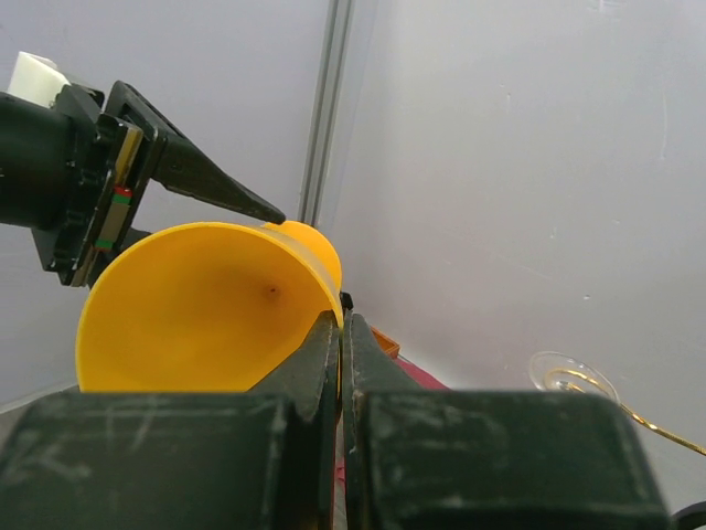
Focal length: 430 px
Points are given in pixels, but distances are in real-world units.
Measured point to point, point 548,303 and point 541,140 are 21.3 centimetres apart.
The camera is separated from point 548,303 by 58.2 centimetres.
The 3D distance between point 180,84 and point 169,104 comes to 2.9 centimetres.
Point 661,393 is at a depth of 51.6 centimetres.
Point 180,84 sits 55.8 centimetres from the camera.
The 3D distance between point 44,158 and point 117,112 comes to 5.9 centimetres.
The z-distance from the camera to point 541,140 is 54.3 centimetres.
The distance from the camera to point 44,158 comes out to 17.8 centimetres.
